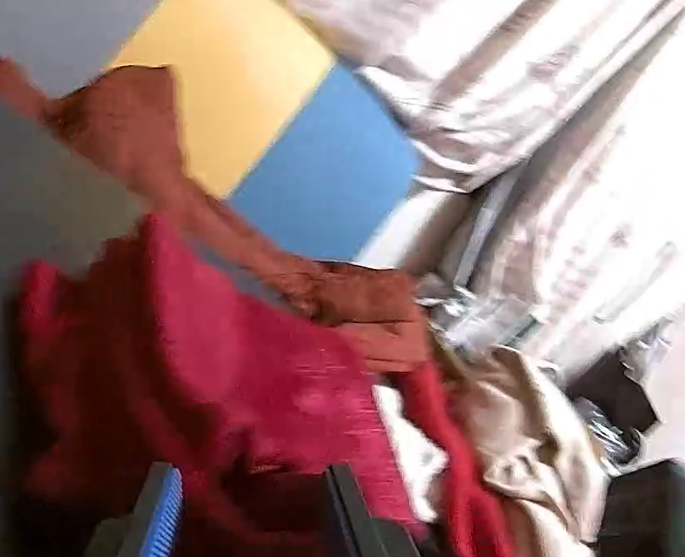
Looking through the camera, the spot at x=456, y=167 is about 57.4in away.
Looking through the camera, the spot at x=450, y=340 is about 65.3in away.
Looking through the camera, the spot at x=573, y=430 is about 23.6in away.
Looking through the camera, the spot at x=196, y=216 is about 28.2in away.
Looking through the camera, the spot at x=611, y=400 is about 96.4in away.
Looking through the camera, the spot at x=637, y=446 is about 94.1in away.
